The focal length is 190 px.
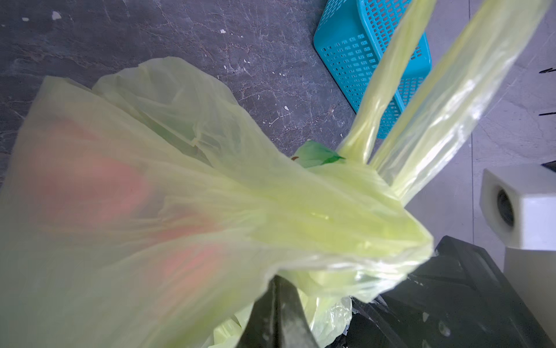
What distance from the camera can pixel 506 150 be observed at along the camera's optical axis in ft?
1.441

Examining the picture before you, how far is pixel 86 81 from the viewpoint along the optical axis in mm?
151

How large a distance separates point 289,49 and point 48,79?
0.882ft

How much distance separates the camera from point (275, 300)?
2.90 inches

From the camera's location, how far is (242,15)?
0.247 m

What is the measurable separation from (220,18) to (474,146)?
0.615 meters

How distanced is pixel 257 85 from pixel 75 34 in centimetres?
17.1

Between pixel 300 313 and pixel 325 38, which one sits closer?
pixel 300 313

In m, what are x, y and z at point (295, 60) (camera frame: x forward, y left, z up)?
(0.312, -0.030, 0.160)

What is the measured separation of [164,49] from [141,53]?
0.021 metres

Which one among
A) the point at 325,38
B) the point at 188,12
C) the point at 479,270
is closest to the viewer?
the point at 479,270

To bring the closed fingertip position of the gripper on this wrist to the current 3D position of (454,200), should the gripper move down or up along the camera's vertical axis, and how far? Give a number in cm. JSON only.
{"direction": "down", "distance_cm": 3.2}

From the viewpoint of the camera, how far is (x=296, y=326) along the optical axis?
6.2 cm

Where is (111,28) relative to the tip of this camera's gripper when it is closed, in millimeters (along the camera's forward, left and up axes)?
(66, 139, 158)

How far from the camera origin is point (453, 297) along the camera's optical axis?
0.371ft

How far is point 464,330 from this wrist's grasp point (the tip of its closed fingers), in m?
0.116

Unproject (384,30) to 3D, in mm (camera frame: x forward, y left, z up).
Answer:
(468, -258, 307)

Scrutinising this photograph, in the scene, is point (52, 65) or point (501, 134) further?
point (501, 134)

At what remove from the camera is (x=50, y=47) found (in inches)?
5.47

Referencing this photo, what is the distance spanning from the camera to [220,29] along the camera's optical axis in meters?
0.226

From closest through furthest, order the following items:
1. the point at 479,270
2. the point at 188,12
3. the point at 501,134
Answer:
the point at 479,270
the point at 188,12
the point at 501,134

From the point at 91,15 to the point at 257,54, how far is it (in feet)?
0.537

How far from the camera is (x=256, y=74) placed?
260mm

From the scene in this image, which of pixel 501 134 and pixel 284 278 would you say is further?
pixel 501 134

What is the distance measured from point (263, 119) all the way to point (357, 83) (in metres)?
0.207

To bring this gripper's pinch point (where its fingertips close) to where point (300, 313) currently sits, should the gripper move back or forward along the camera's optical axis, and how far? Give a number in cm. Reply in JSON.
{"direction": "back", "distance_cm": 2.8}

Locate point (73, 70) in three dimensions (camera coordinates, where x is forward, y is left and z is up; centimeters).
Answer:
(14.7, 15.5, 6.8)
